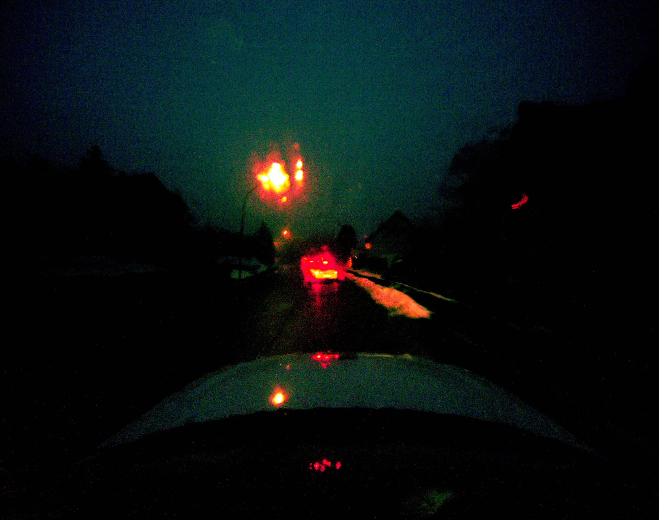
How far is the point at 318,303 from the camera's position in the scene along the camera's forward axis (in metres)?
8.74

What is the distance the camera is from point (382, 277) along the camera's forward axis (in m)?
18.1

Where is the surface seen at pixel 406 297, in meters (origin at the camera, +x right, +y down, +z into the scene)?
(2.17, 1.18, 7.43)

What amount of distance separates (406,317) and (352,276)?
12783mm

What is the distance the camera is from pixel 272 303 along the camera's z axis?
857 centimetres

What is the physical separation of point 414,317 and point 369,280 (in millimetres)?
7542

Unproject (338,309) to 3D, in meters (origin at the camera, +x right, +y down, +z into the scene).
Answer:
(0.12, 1.50, 7.36)

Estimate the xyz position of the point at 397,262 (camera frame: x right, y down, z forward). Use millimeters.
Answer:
(3821, 257, 14985)

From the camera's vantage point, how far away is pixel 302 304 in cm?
855

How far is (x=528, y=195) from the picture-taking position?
12.0 metres

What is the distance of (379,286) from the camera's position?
1139 centimetres

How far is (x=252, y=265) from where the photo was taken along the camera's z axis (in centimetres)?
2892

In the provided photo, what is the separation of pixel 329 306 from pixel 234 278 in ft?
40.1

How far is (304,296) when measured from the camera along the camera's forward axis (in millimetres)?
10124

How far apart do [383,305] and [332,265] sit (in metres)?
8.49

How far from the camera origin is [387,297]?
854 cm

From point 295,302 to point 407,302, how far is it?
401cm
